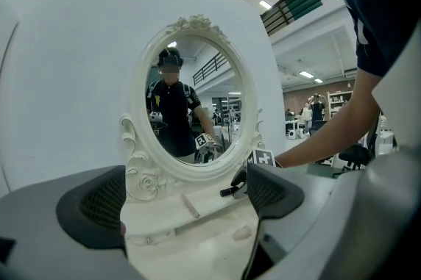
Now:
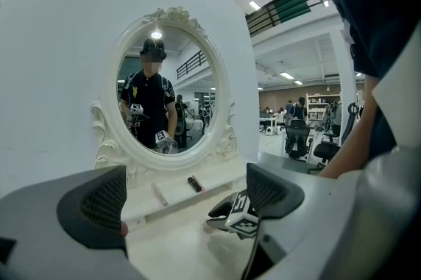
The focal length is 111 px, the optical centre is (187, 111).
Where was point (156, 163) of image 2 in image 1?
[185, 173]
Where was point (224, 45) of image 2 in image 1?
[245, 49]
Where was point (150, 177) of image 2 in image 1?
[180, 188]
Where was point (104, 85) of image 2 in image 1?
[133, 97]
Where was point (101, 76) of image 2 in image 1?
[129, 87]
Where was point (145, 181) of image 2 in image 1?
[174, 192]
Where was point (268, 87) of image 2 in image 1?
[287, 88]
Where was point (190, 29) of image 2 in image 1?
[212, 37]
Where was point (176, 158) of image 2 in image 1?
[205, 168]
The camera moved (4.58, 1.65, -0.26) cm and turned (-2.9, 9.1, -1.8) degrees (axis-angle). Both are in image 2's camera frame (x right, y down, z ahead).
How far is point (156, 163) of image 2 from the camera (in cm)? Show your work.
Same point in image 1: (185, 173)
Lens distortion: too large to triangulate
Estimated depth ~ 38.0 cm
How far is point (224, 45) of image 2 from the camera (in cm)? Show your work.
Same point in image 1: (245, 49)
Lens distortion: too large to triangulate
Estimated depth ~ 62.2 cm
